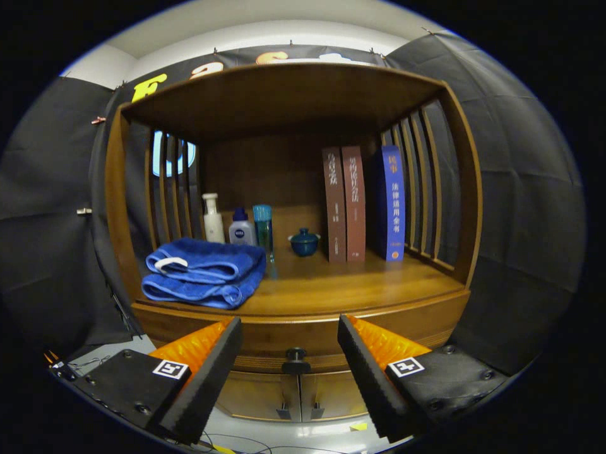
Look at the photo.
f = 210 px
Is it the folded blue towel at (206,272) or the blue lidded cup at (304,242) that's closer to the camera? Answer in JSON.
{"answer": "folded blue towel"}
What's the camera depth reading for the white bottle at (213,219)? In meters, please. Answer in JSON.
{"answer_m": 0.437}
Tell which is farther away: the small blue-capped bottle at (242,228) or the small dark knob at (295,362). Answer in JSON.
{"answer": "small blue-capped bottle"}
